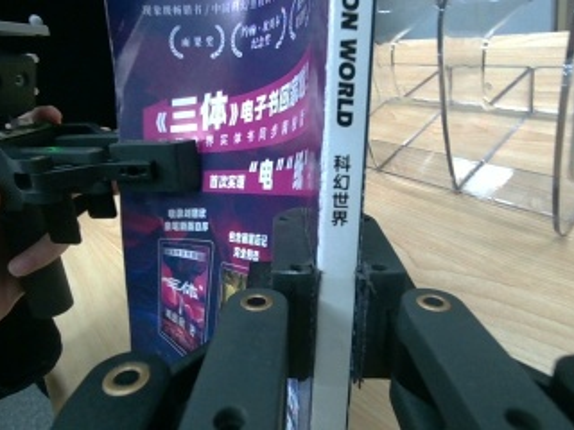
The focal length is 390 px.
- which nearer the surface at <460, 120> or the surface at <70, 373>: surface at <70, 373>
- depth reading for the surface at <356, 203> (cm): 7.7
- closer: the surface at <375, 240> or the surface at <440, 307>: surface at <440, 307>
- the surface at <381, 291> z-depth (cm): 7.9
- camera-to-surface at <445, 183> distance (cm): 31.6
